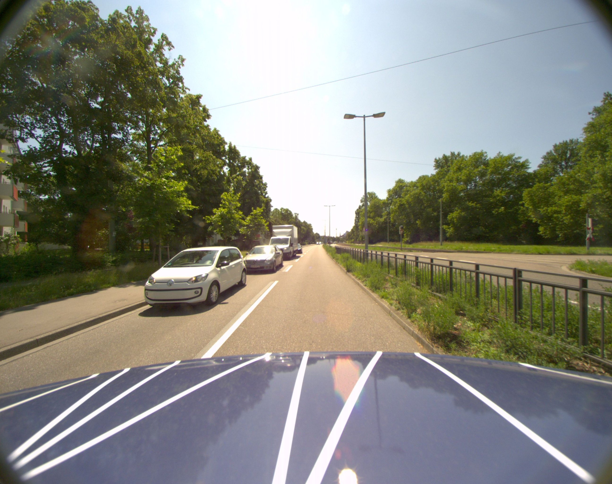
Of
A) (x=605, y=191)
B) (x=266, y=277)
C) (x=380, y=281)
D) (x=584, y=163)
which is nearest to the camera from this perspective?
(x=380, y=281)

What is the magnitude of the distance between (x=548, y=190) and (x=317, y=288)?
4994 centimetres

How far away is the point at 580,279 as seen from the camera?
8901mm

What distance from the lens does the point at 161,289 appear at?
16.3ft

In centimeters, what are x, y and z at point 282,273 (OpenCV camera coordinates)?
(-133, 157, 1185)

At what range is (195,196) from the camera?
874 inches

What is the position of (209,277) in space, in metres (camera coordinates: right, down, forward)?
(-2.47, 0.83, 5.41)

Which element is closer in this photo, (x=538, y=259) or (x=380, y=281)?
(x=380, y=281)

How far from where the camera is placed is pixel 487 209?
5110cm

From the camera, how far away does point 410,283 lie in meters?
6.47

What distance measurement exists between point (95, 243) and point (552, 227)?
58001 mm

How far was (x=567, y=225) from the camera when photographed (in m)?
36.3

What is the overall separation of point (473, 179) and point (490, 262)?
50274 mm

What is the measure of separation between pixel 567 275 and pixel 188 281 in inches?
605

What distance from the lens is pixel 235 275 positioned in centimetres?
701

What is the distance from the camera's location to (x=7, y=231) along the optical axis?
861 inches

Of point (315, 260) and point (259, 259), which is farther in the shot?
point (315, 260)

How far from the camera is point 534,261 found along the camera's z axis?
1506 centimetres

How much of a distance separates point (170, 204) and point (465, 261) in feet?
64.7

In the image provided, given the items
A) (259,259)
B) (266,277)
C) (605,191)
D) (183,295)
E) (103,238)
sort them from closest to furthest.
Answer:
(183,295), (266,277), (259,259), (103,238), (605,191)

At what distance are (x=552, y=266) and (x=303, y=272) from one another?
14182 millimetres

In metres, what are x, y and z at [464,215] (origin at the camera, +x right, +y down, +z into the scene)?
(36.59, -6.80, 49.97)

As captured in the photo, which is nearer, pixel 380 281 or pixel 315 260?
pixel 380 281
